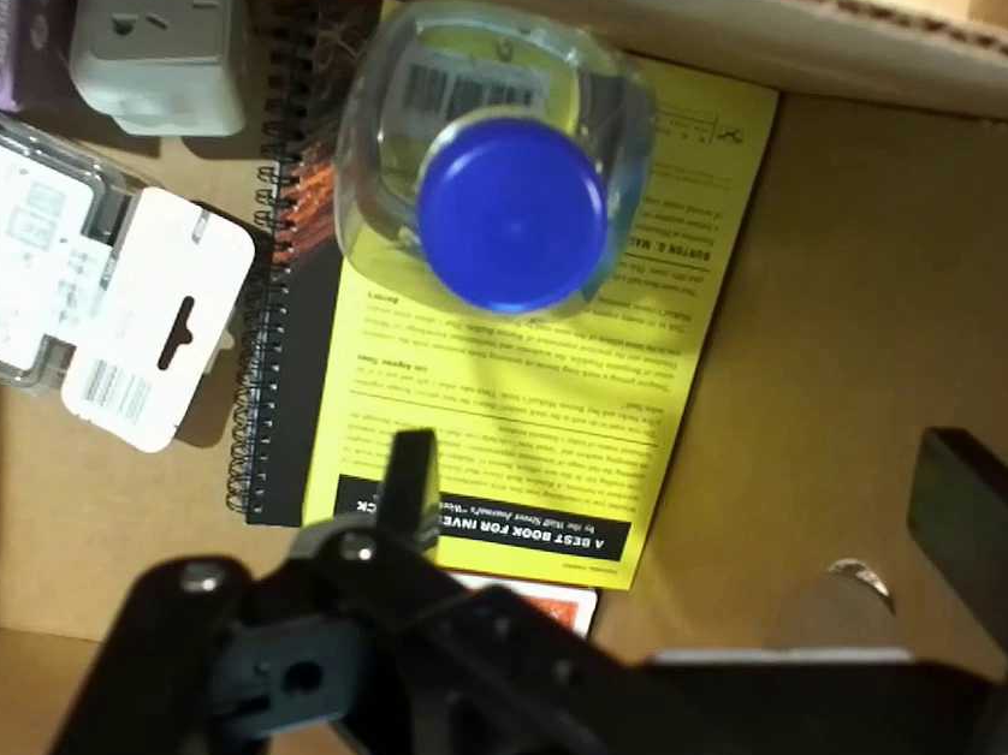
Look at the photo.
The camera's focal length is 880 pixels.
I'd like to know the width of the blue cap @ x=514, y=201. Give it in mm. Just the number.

29

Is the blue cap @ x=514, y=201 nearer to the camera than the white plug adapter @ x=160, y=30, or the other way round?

blue cap

